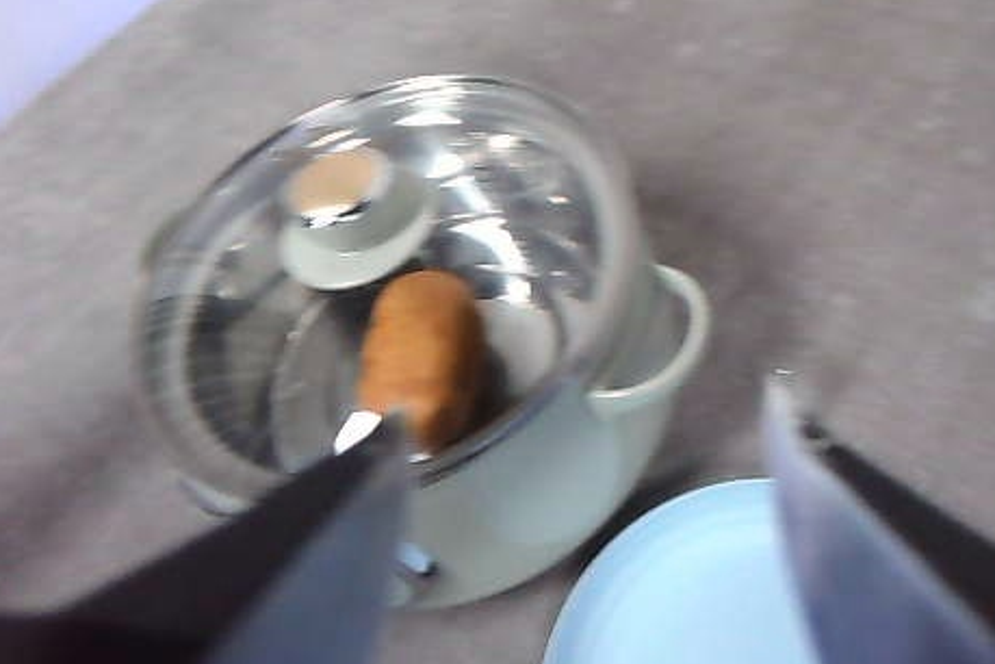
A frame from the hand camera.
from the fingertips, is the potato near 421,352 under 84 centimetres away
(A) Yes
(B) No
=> A
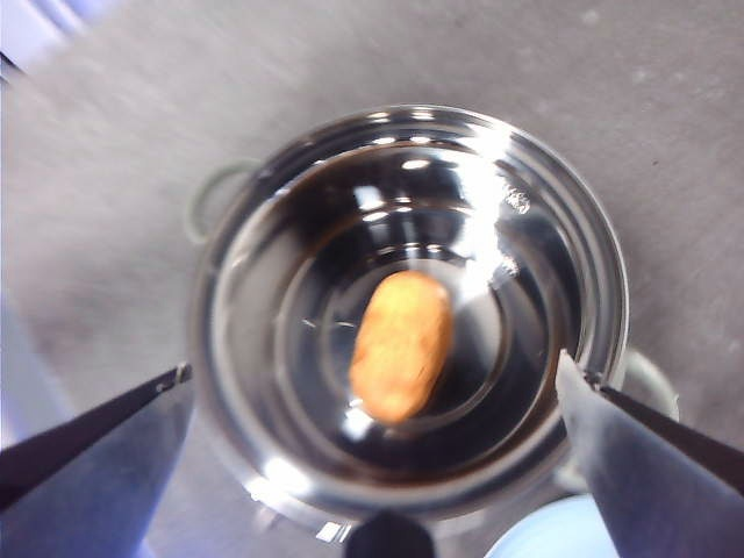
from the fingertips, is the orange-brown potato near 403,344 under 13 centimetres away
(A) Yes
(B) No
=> B
